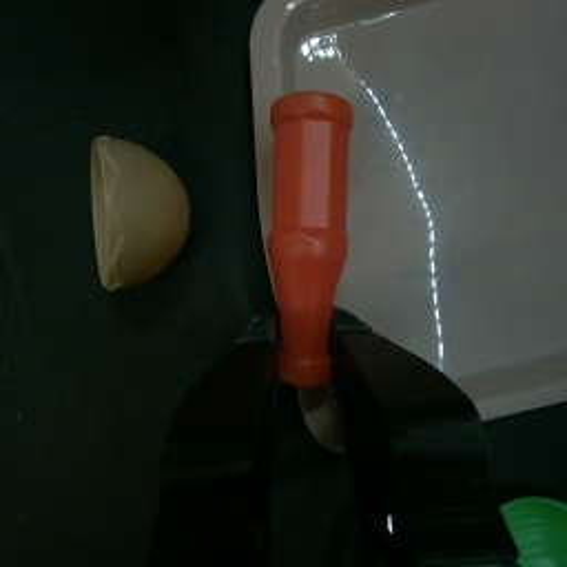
What distance is the red ketchup bottle seen at (308,189) from the camera at? No need to be exact. Answer in a sentence.
I'd estimate 12 cm.
Estimate the camera's range to pixel (497,384). No need to be exact. Tell me briefly.
Somewhere near 15 cm.
Work out how far pixel (428,56) is from the red ketchup bottle seen at (308,189). No need to be exact. Tell me briefly.
9 cm
